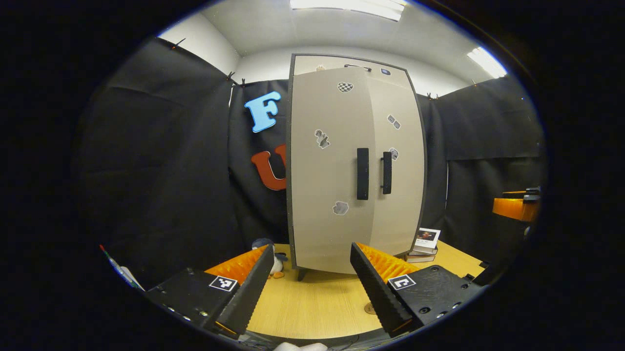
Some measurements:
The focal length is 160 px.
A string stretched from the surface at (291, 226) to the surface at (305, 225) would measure 49 millimetres.
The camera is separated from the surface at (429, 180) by 1128 millimetres.
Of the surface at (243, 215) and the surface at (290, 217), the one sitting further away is the surface at (243, 215).
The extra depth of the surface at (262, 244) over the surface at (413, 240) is 144 millimetres.
